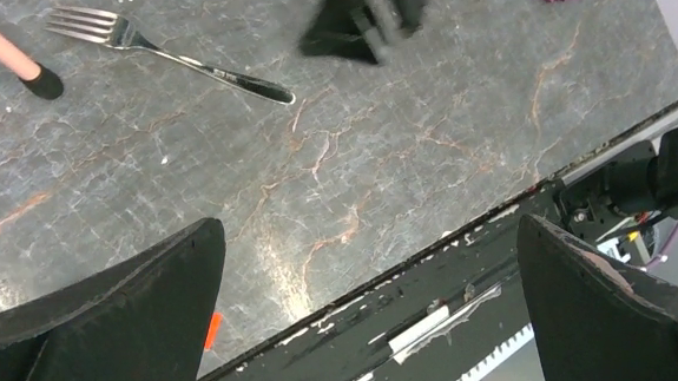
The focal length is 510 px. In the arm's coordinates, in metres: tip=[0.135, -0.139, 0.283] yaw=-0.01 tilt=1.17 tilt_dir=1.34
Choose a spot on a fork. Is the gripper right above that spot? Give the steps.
Fork: pixel (90, 25)
Going straight down, the gripper lands at: (209, 263)
Error right in the image ≈ -0.100 m
Error up in the image ≈ 0.173 m
Image right, in the arm's axes = (cos(yaw), sin(yaw)) = (cos(-0.01), sin(-0.01)) = (1.000, -0.010)
Image up, in the arm's axes = (-sin(yaw), cos(yaw)) = (0.010, 1.000)
Move = error right × image right + error up × image up = -0.100 × (1.000, -0.010) + 0.173 × (0.010, 1.000) = (-0.098, 0.174) m
Target = tip + move = (0.135, -0.139) + (-0.098, 0.174) = (0.037, 0.035) m
Distance to move = √((-0.098)² + 0.174²) = 0.200 m
Lined up (within 0.02 m)? 0.200 ≥ 0.02, so no
